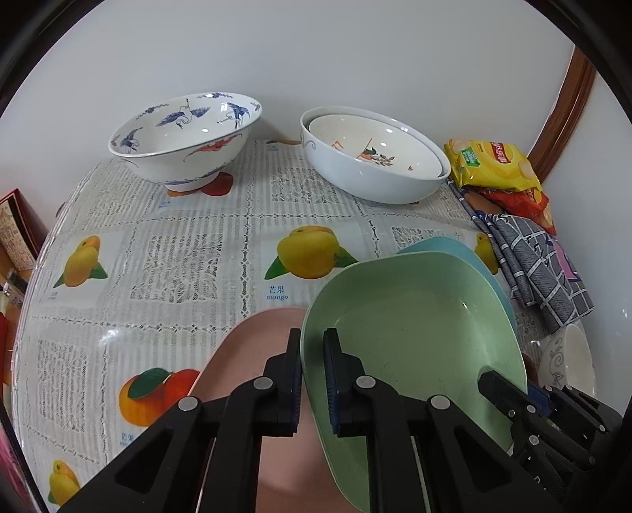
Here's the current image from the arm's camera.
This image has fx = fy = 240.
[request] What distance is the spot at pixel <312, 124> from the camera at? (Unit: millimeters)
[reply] 267 millimeters
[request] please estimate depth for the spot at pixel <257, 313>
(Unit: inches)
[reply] 5.9 inches
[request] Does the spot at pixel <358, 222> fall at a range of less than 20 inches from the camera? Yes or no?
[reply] yes
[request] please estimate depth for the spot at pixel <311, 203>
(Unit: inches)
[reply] 10.2 inches
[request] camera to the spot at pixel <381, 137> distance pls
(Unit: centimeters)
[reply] 31.8 centimeters
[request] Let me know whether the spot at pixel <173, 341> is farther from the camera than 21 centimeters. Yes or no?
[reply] no
